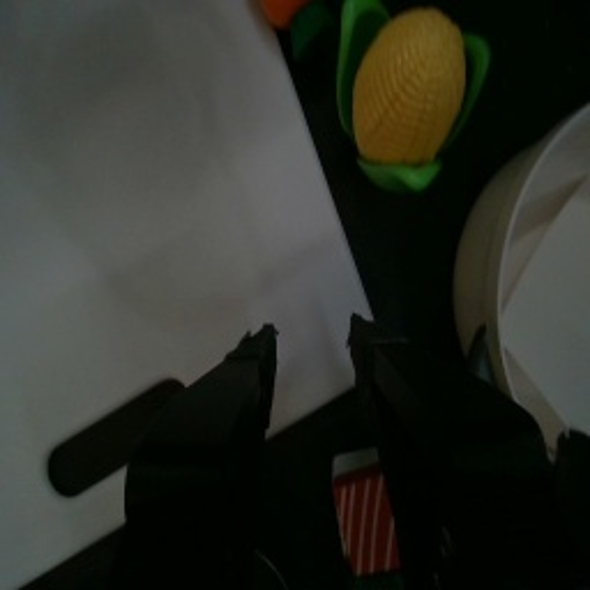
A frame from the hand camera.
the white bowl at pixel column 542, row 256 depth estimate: 17 cm
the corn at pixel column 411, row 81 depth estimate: 10 cm
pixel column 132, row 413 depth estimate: 18 cm
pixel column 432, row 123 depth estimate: 11 cm
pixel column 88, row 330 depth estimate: 18 cm
